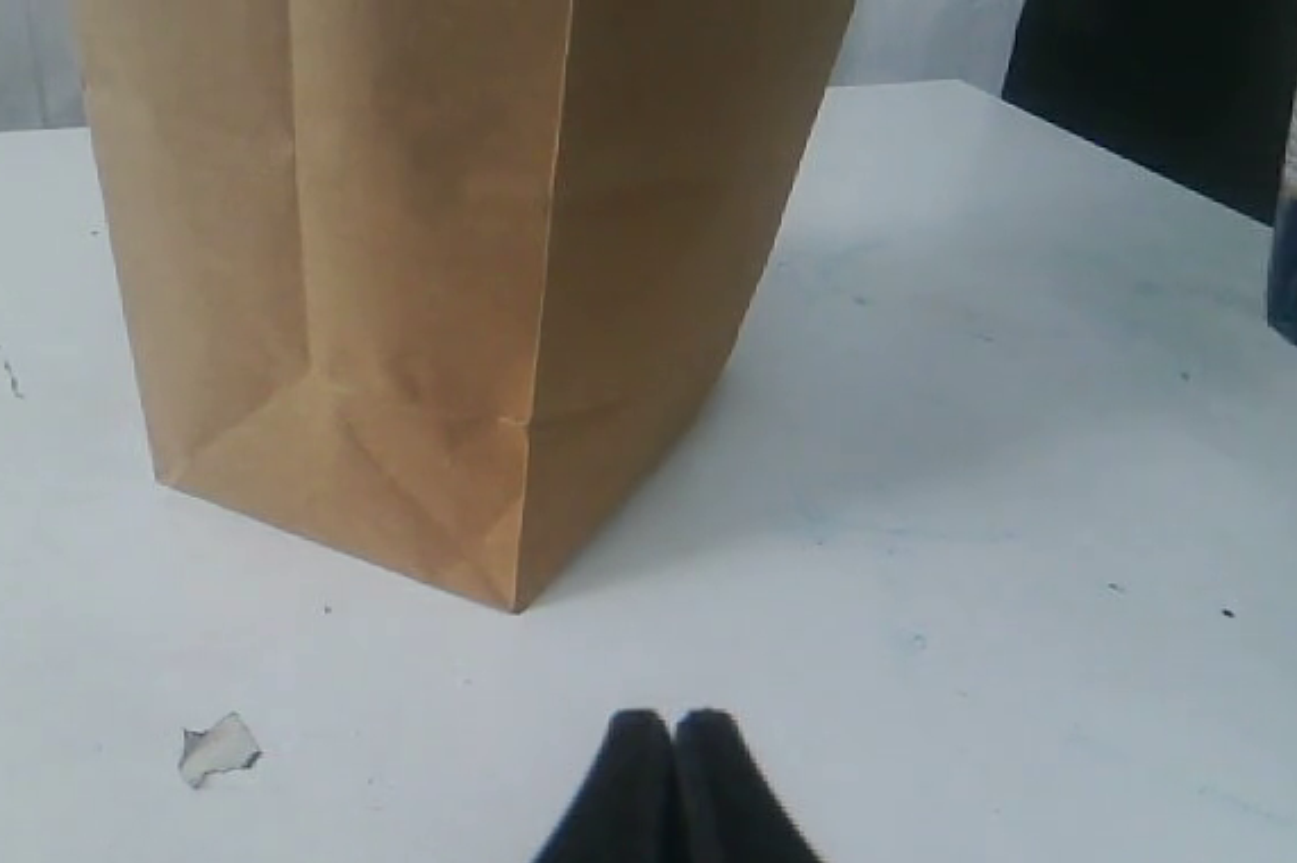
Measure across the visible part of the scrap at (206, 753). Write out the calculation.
Actual size ≈ 1.7 cm
Endpoints: (178, 764), (252, 736)
Apparent size = √((252 - 178)² + (764 - 736)²) = 79 px
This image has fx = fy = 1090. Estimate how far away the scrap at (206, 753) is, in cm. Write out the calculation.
Depth = focal length × actual size / apparent size = 1090 × 1.7 / 79 = 23.5 cm
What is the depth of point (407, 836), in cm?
22.7
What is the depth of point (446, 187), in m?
0.222
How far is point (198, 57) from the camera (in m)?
0.227
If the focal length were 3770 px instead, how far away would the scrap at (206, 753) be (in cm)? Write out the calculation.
Depth = focal length × actual size / apparent size = 3770 × 1.7 / 79 = 81.1 cm
